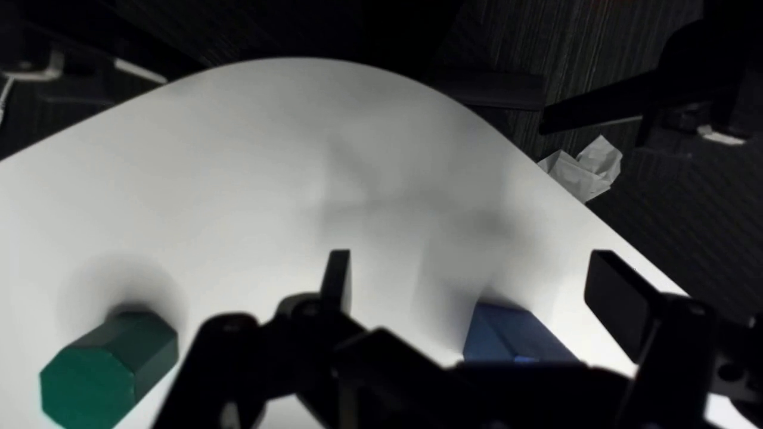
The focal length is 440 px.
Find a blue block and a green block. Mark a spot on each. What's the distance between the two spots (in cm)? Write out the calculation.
Blue block: at (509, 336), depth: about 19.0 cm
Green block: at (89, 382), depth: about 17.2 cm
Difference across the image: about 17.1 cm
Depth difference = 19.0 - 17.2 = 1.8 cm
Straight-line distance = sqrt(difference across the image^2 + depth difference^2) = sqrt(17.1^2 + 1.8^2) = 17.2 cm
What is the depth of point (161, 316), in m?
0.21
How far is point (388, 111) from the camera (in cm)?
20.2
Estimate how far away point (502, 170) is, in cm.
20.9
